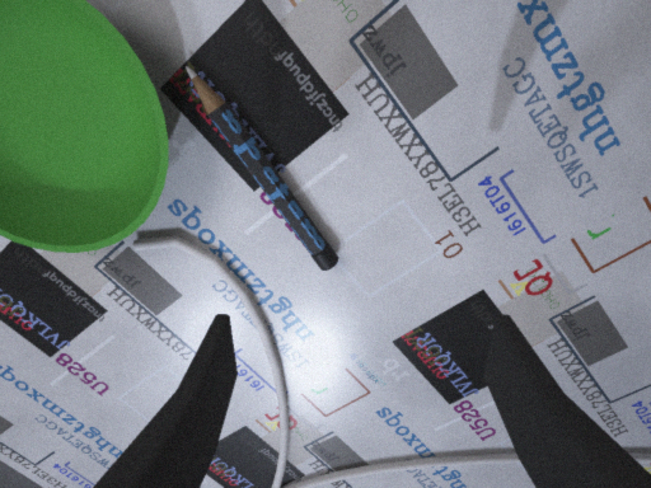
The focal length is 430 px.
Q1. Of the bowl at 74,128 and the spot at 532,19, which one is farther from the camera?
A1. Probably the bowl at 74,128.

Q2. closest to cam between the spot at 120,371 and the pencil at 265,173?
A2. The pencil at 265,173 sits closer.

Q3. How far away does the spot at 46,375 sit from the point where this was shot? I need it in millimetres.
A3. Somewhere near 235 millimetres.

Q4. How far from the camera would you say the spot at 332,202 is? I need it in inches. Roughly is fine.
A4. Depth: 7 inches.

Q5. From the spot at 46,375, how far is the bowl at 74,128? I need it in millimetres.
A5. approx 146 millimetres

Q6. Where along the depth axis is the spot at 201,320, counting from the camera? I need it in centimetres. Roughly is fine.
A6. About 21 centimetres from the camera.

